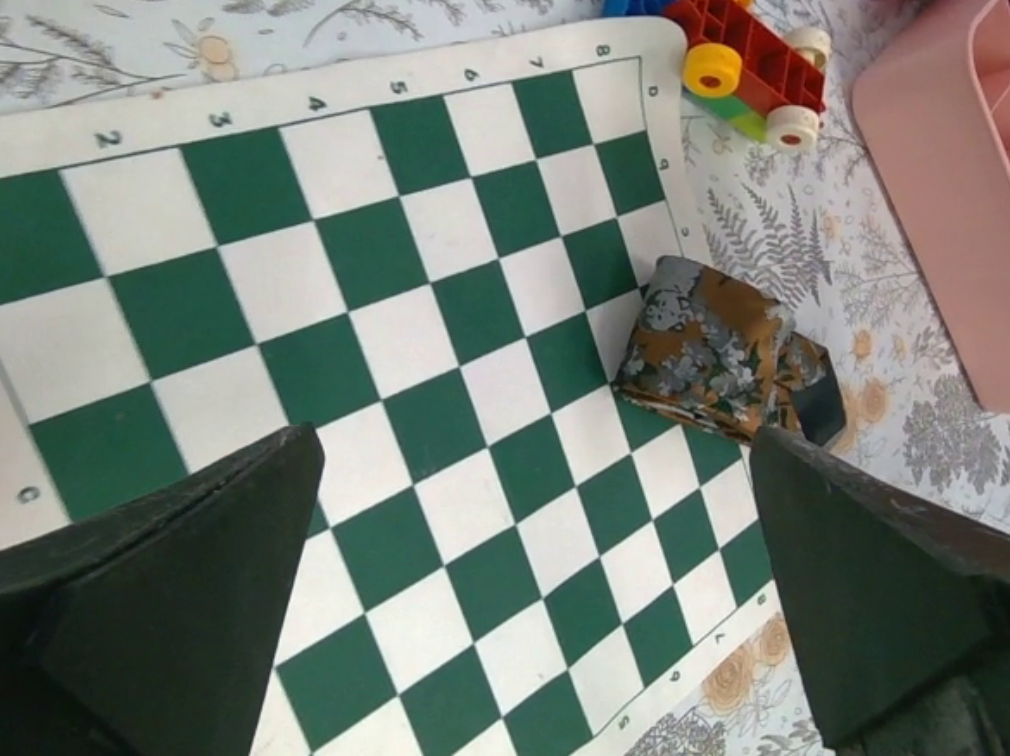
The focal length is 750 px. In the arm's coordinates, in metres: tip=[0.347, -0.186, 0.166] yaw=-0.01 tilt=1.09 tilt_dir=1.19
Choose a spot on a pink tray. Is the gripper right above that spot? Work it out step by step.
Pink tray: at (960, 126)
Where the gripper would land: (293, 434)
Gap right in the picture ≈ 0.368 m
Gap up in the picture ≈ 0.184 m
Picture right, in the arm's axes = (cos(yaw), sin(yaw)) = (cos(-0.01), sin(-0.01)) = (1.000, -0.010)
Picture up, in the arm's axes = (-sin(yaw), cos(yaw)) = (0.010, 1.000)
Move = gap right × picture right + gap up × picture up = 0.368 × (1.000, -0.010) + 0.184 × (0.010, 1.000) = (0.370, 0.180) m
Goal = tip + move = (0.347, -0.186) + (0.370, 0.180) = (0.717, -0.006) m
Distance to move = √(0.370² + 0.180²) = 0.411 m
Lined up (within 0.02 m)? 0.411 ≥ 0.02, so no
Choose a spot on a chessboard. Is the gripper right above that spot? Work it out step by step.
Chessboard: at (340, 247)
Where the gripper would land: (293, 434)
Gap right in the picture ≈ 0.015 m
Gap up in the picture ≈ 0.072 m
Picture right, in the arm's axes = (cos(yaw), sin(yaw)) = (cos(-0.01), sin(-0.01)) = (1.000, -0.010)
Picture up, in the arm's axes = (-sin(yaw), cos(yaw)) = (0.010, 1.000)
Move = gap right × picture right + gap up × picture up = 0.015 × (1.000, -0.010) + 0.072 × (0.010, 1.000) = (0.016, 0.072) m
Goal = tip + move = (0.347, -0.186) + (0.016, 0.072) = (0.363, -0.114) m
Distance to move = √(0.016² + 0.072²) = 0.074 m
Lined up (within 0.02 m)? 0.074 ≥ 0.02, so no
